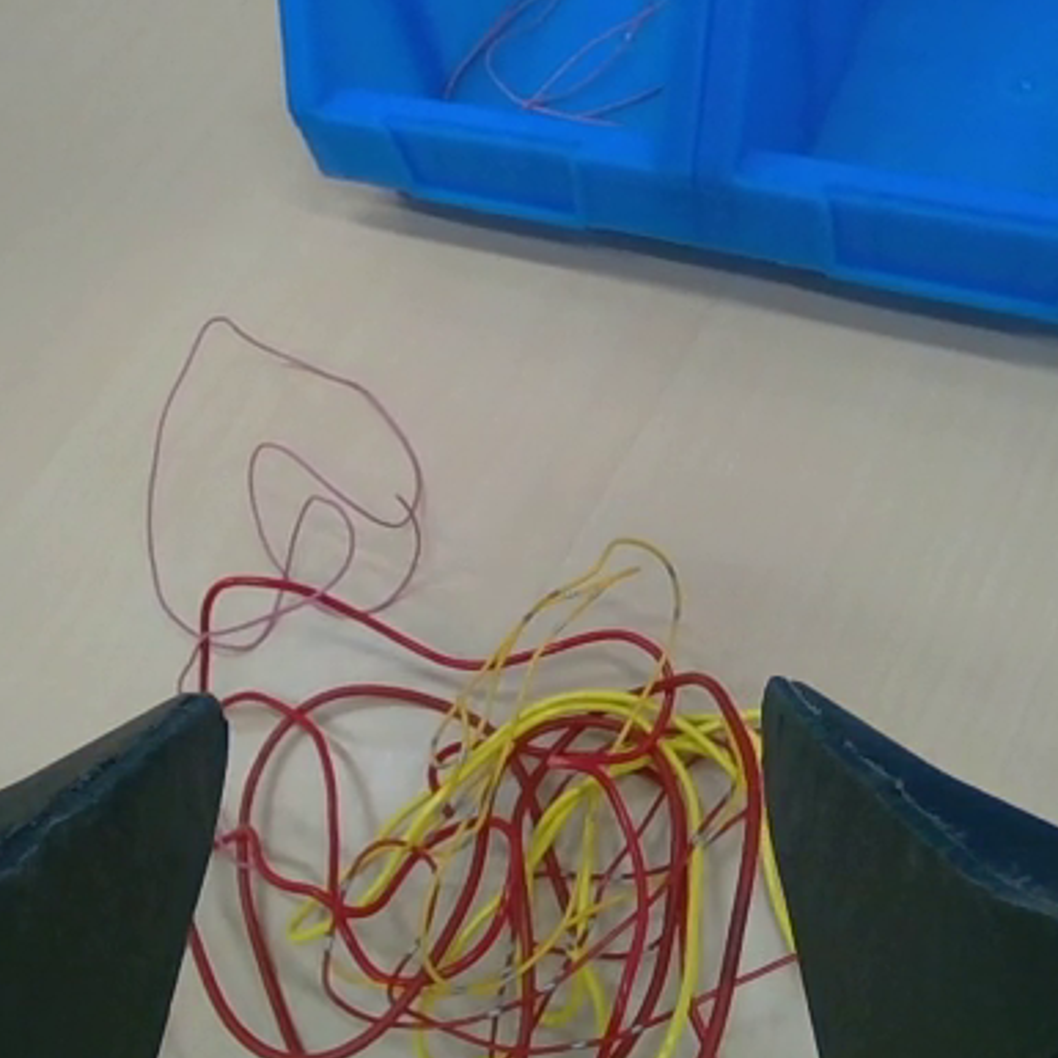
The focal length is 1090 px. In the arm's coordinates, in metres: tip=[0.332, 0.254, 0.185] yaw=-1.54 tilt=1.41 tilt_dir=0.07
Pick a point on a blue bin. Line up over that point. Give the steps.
Blue bin: at (1012, 111)
Where the gripper would land: (637, 932)
Gap right in the image ≈ 0.147 m
Gap up in the image ≈ 0.267 m
Image right, in the arm's axes = (cos(yaw), sin(yaw)) = (cos(-1.54), sin(-1.54)) = (0.031, -1.000)
Image up, in the arm's axes = (-sin(yaw), cos(yaw)) = (1.000, 0.031)
Move = gap right × image right + gap up × image up = 0.147 × (0.031, -1.000) + 0.267 × (1.000, 0.031) = (0.272, -0.139) m
Goal = tip + move = (0.332, 0.254) + (0.272, -0.139) = (0.604, 0.115) m
Length of the move = √(0.272² + (-0.139)²) = 0.305 m
Lined up before moving (within 0.02 m)? 0.305 ≥ 0.02, so no
